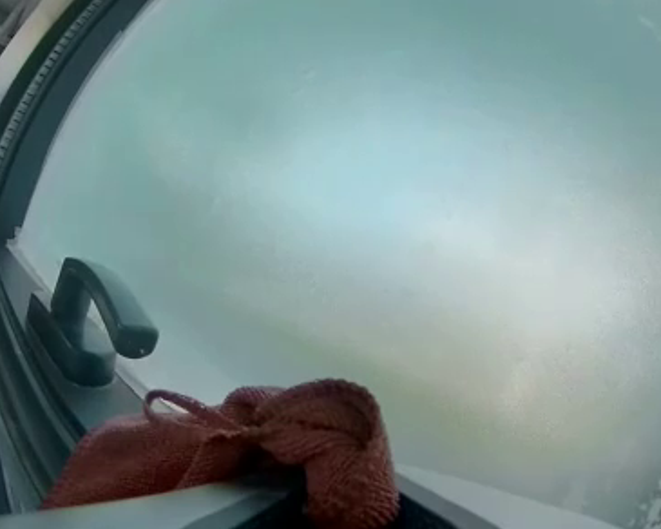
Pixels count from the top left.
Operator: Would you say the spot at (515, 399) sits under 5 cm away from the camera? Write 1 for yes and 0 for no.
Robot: 0
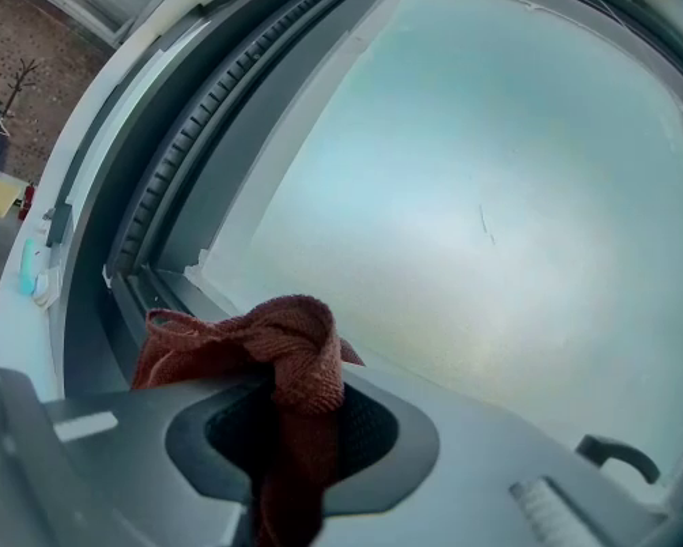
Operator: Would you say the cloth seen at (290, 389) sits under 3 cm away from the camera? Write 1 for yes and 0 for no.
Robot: 0
